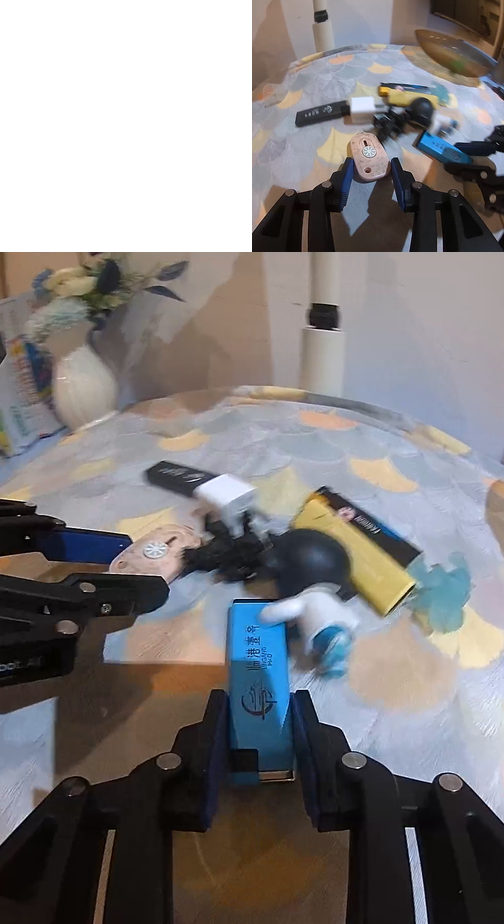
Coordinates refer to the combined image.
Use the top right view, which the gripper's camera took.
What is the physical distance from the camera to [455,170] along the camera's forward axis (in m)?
0.112

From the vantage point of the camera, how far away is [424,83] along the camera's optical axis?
0.725ft

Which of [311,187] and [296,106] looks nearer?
[311,187]

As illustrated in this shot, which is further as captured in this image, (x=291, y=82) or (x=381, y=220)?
(x=291, y=82)

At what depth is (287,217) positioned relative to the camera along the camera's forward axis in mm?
40

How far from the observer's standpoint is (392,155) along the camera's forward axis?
134 millimetres

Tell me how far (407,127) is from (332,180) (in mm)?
110

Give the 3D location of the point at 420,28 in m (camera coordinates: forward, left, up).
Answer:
(0.383, -0.184, 0.407)

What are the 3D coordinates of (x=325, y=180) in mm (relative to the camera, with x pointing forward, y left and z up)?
(112, 53, -56)

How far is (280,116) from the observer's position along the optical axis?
158 mm

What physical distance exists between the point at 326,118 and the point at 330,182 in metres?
0.099

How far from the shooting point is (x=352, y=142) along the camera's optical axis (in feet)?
0.429

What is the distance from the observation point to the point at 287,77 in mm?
211

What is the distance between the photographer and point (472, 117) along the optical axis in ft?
0.581

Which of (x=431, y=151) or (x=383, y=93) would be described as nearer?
(x=431, y=151)

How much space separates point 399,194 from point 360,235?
62 mm

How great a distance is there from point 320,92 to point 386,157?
149 millimetres
